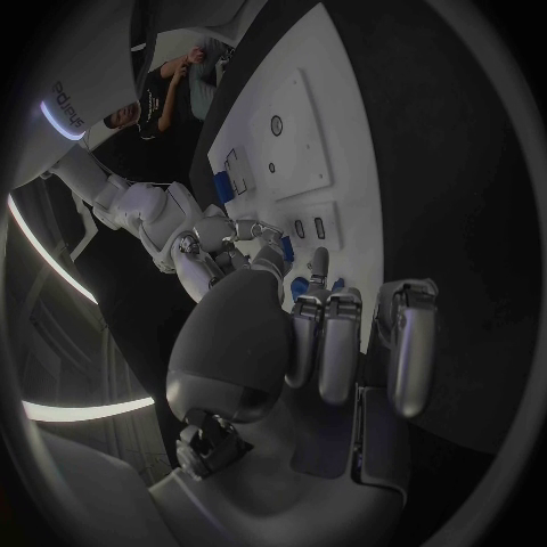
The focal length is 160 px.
quick check: the surface at (409, 234) or the surface at (316, 194) closer to cam? -> surface at (409, 234)
What's the z-distance of the surface at (332, 234) from the camera in m? Roughly is fine. -> 0.18
Would you say the surface at (218, 107) or the surface at (290, 182) is farther from the camera? -> surface at (218, 107)
How far is the surface at (384, 176) from where the picture was taken in m? Roughly is fine. -> 0.12
Please report the distance between the lens and the surface at (358, 157). Measure in m. Roughly is fine. -> 0.12
